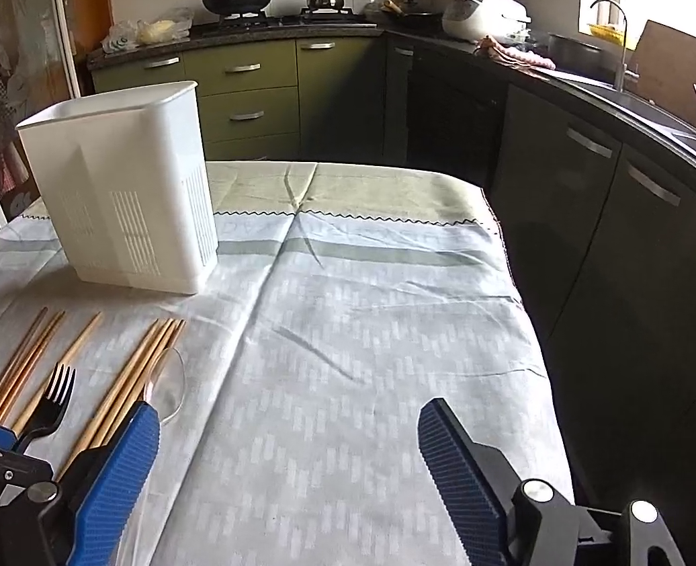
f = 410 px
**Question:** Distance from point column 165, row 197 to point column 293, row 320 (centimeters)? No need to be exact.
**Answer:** ~13 centimeters

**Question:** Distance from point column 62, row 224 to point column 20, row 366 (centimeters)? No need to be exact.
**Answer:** ~12 centimeters

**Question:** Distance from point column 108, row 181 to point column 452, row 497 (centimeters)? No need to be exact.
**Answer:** ~28 centimeters

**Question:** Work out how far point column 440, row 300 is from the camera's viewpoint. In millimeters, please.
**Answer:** ~321 millimeters

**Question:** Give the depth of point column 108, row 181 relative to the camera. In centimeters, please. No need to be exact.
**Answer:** ~25 centimeters

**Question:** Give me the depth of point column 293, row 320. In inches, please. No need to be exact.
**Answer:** ~12 inches

